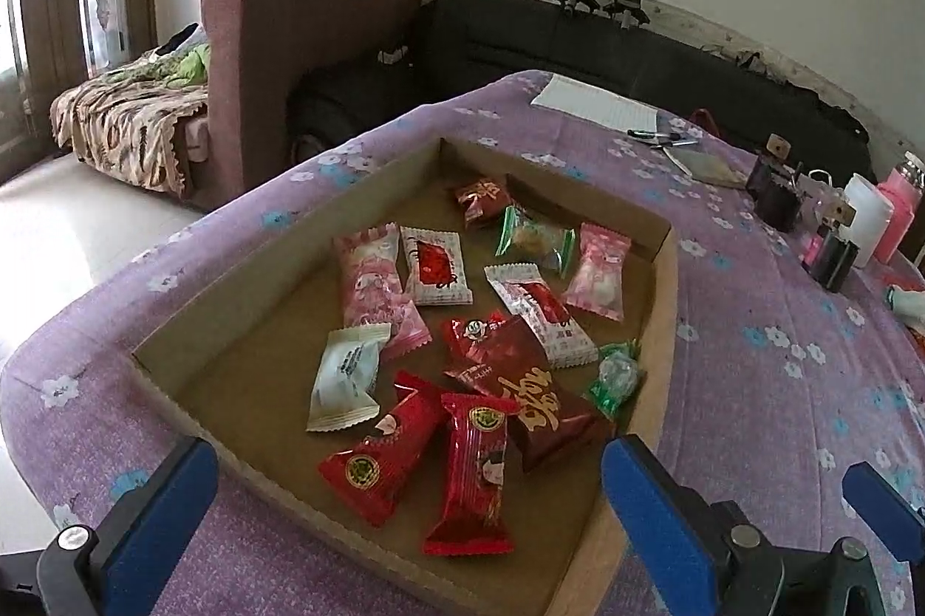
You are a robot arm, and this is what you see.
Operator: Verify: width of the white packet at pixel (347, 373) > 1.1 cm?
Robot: Yes.
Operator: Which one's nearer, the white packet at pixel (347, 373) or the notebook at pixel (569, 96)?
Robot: The white packet.
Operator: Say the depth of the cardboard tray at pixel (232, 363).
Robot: Roughly 21.1 cm.
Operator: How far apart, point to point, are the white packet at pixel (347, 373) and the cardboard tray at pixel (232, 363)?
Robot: Roughly 6.3 cm.
